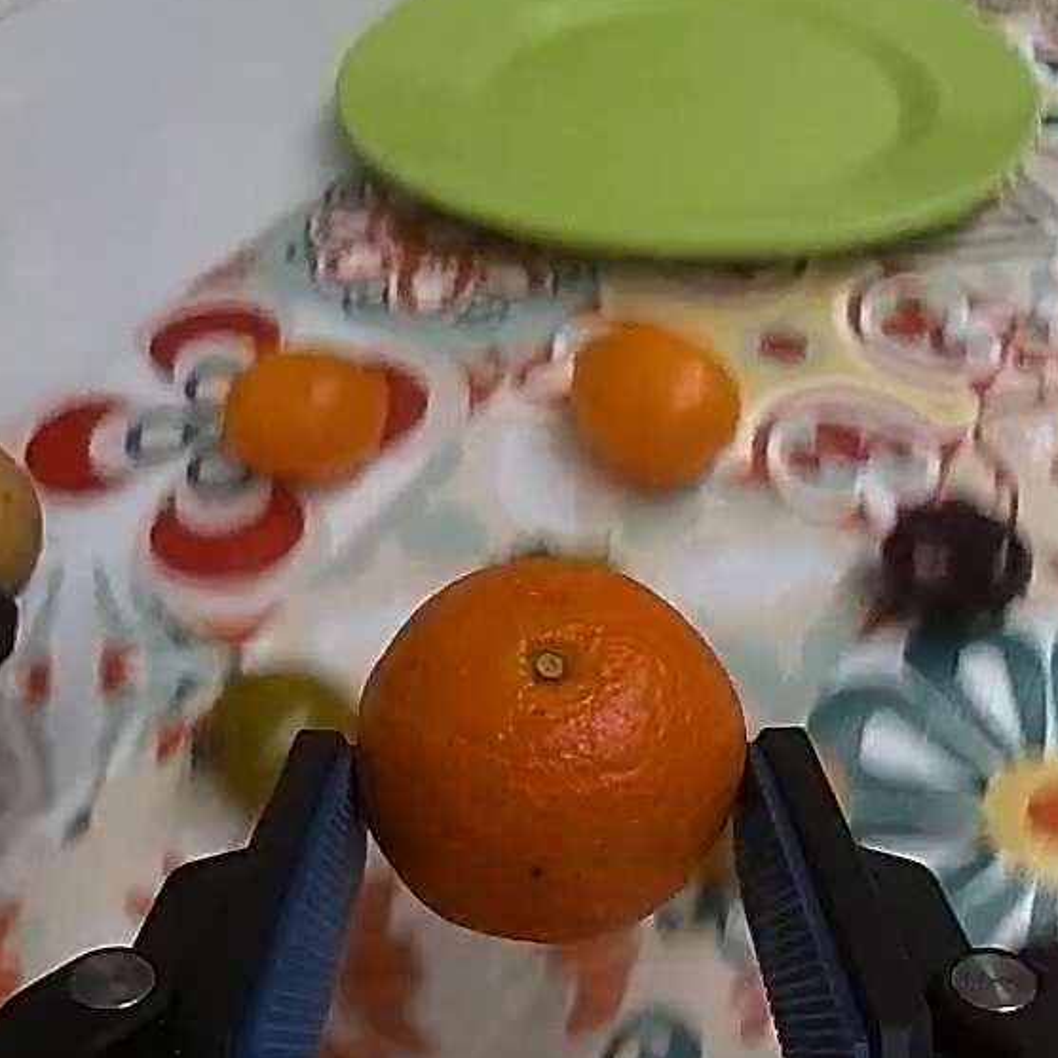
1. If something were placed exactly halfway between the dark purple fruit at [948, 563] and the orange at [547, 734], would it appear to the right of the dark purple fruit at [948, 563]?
no
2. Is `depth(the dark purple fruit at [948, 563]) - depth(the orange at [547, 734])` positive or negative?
positive
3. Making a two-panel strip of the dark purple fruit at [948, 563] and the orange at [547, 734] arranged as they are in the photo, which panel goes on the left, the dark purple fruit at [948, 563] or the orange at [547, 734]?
the orange
